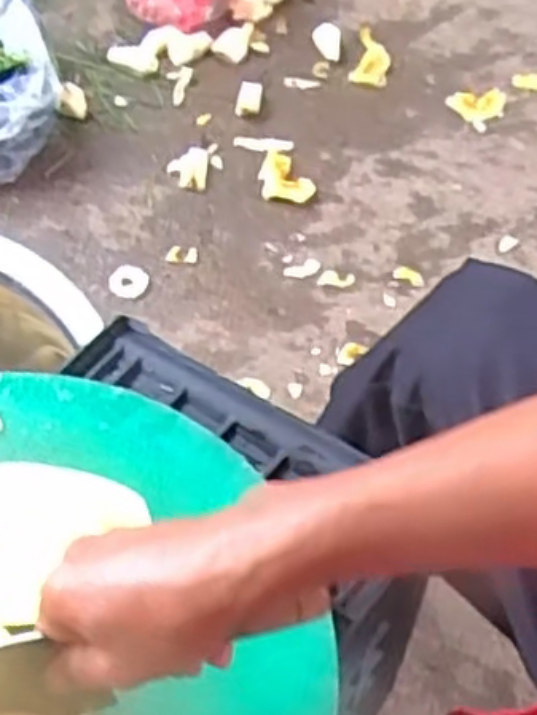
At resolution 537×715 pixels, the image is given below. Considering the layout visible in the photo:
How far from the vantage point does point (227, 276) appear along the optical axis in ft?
4.015

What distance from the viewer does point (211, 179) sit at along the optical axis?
4.393 ft

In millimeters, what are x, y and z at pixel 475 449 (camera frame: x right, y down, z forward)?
(75, 34, 354)

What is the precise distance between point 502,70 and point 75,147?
63.8 centimetres

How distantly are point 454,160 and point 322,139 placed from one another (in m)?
0.181

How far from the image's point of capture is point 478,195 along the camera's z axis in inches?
51.88

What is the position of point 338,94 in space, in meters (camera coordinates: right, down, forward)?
(0.099, -0.378, 1.464)

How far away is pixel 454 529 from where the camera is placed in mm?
344

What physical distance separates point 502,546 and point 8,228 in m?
1.061

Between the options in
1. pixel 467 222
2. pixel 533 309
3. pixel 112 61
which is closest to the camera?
pixel 533 309

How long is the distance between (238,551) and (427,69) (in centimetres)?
127.1

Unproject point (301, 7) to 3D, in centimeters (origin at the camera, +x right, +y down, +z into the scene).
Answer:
(4.9, -55.1, 161.0)

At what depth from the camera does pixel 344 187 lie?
1325 mm

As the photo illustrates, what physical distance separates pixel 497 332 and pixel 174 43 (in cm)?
111.7

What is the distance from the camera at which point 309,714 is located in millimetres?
501

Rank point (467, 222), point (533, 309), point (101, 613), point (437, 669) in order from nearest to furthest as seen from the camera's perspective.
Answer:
point (101, 613) < point (533, 309) < point (437, 669) < point (467, 222)

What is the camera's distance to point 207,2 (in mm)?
1539

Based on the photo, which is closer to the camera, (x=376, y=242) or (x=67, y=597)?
(x=67, y=597)

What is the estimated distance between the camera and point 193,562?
0.366 meters

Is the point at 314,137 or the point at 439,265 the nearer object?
the point at 439,265

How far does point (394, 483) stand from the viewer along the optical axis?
1.162 ft

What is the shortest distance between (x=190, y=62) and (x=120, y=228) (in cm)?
35.0
